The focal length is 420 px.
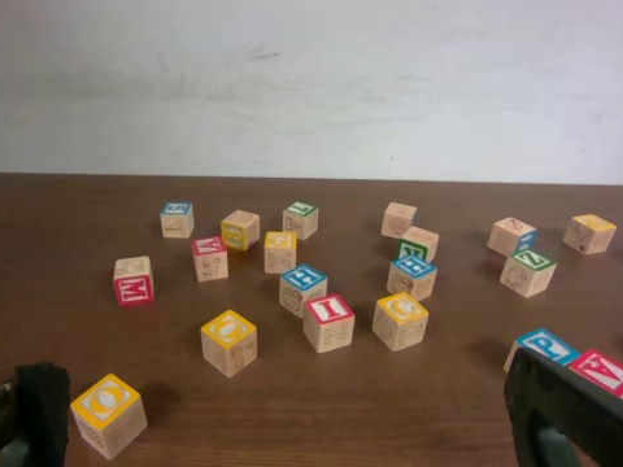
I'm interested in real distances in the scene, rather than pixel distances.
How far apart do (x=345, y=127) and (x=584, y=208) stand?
33.4 cm

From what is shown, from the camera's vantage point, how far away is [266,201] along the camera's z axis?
1.838ft

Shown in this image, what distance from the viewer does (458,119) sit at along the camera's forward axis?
60.3 centimetres

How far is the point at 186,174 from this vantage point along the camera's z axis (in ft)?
2.054

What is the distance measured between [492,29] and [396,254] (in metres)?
0.320

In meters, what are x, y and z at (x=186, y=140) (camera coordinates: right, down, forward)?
(-0.183, -0.135, 0.600)

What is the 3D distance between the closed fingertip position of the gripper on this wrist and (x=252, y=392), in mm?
218

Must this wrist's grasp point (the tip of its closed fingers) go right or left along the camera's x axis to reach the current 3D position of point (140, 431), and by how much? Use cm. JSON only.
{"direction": "left", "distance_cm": 10.0}

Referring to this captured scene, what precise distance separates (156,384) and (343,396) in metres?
0.134

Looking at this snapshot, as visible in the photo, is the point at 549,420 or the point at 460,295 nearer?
the point at 549,420

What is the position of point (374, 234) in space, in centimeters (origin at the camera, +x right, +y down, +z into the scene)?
(7.2, 0.1, 50.0)

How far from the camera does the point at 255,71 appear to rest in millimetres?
556

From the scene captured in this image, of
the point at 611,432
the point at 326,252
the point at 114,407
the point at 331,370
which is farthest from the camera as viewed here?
the point at 326,252

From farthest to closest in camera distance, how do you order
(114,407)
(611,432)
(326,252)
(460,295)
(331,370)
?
(326,252) > (460,295) > (331,370) > (114,407) > (611,432)

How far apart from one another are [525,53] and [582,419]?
599 millimetres

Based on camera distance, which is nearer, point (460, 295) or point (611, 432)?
point (611, 432)

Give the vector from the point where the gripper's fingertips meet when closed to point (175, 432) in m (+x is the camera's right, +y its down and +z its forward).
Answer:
(-0.078, 0.094, 0.168)

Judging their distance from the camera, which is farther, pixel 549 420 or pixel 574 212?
pixel 574 212

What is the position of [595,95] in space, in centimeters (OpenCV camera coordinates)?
(37.7, -18.5, 59.5)

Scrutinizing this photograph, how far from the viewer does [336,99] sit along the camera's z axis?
57.9 centimetres

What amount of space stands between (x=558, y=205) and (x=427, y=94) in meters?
0.231

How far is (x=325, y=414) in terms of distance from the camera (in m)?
0.284

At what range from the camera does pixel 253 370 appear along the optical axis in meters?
0.311

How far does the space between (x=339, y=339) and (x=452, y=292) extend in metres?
0.139

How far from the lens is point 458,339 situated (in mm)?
357

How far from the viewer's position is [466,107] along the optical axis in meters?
0.594

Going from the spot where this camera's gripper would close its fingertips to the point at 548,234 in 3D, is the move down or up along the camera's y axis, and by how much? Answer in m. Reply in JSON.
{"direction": "up", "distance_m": 0.033}
